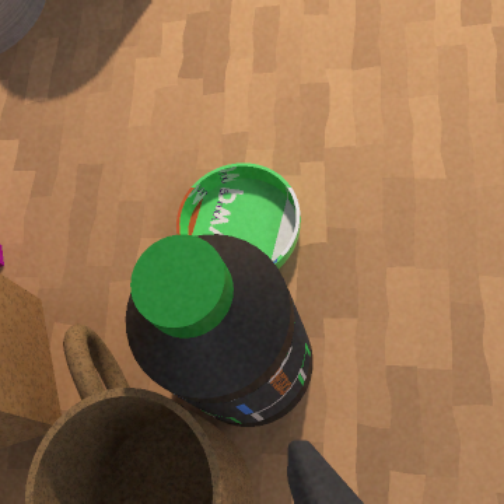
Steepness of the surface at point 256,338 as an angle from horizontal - 55 degrees
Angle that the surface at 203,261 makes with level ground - 0 degrees
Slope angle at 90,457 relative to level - 89 degrees
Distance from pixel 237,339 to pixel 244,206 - 13.3 centimetres
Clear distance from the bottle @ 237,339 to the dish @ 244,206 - 0.6 centimetres
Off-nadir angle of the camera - 23 degrees
